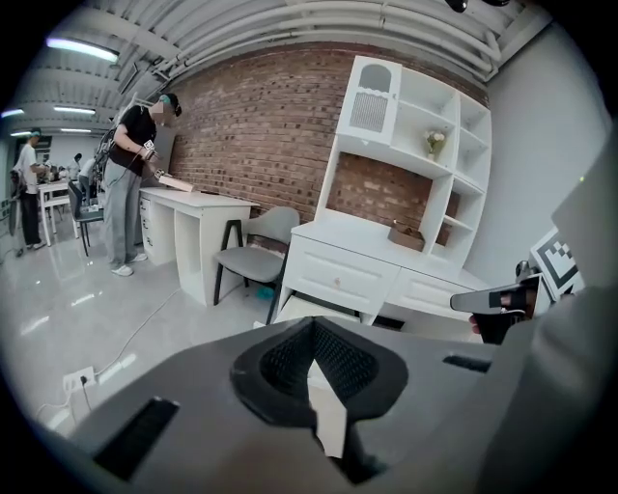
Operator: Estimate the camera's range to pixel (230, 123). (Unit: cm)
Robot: Close to 107.9 centimeters.
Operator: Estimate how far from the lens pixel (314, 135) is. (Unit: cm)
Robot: It's about 97.6 centimeters away.
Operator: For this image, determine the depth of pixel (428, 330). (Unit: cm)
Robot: It's 77.5 centimeters away.
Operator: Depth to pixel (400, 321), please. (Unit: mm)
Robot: Depth: 1108 millimeters.
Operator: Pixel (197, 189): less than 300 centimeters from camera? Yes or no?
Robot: Yes.
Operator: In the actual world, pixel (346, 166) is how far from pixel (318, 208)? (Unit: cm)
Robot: Close to 47.0 centimeters.
